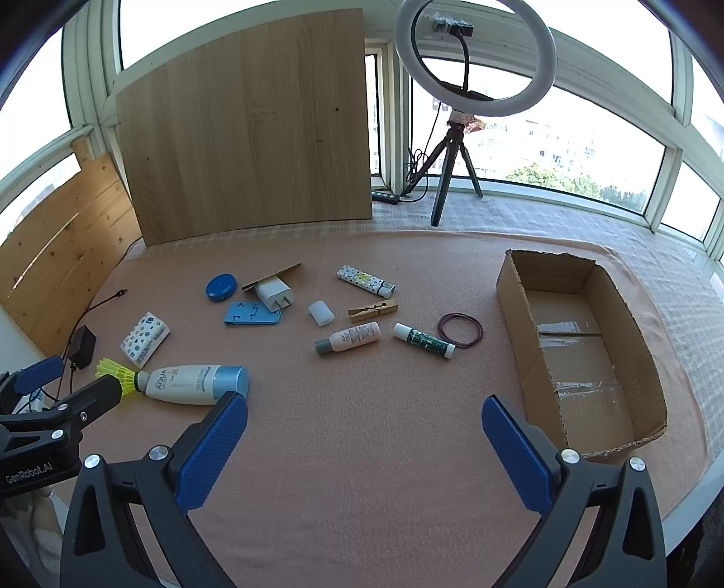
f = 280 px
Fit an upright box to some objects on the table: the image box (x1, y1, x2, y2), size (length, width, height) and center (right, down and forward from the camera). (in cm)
1. white lotion bottle: [315, 322, 381, 355]; [7.0, 1.7, 1.9]; [-1.4, 5.1, 29.6] cm

